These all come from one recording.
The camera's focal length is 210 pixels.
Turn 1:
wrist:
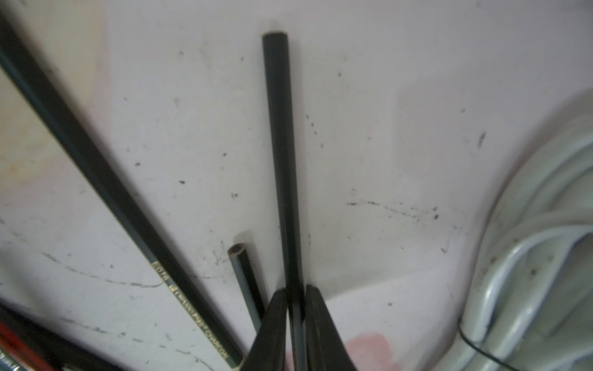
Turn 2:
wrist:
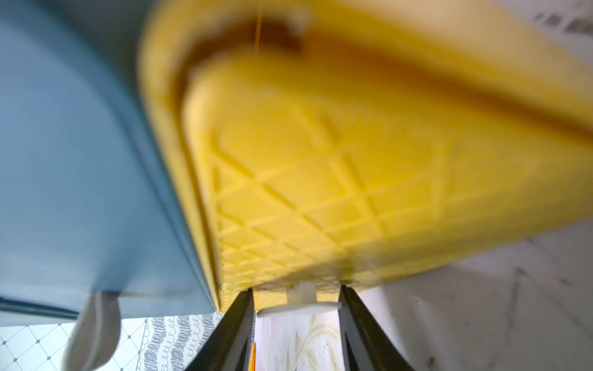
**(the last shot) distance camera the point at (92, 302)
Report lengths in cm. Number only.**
6.8

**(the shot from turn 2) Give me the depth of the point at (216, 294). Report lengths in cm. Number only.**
9.2

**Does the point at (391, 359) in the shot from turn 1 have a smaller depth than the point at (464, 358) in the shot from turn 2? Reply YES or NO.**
NO

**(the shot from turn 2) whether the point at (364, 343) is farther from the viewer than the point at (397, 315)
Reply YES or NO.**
NO

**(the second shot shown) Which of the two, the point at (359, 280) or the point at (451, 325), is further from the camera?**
point at (359, 280)

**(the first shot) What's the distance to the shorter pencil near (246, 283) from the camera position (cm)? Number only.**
8.7

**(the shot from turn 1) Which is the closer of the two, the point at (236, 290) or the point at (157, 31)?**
point at (157, 31)

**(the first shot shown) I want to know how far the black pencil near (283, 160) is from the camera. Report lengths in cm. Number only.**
7.1

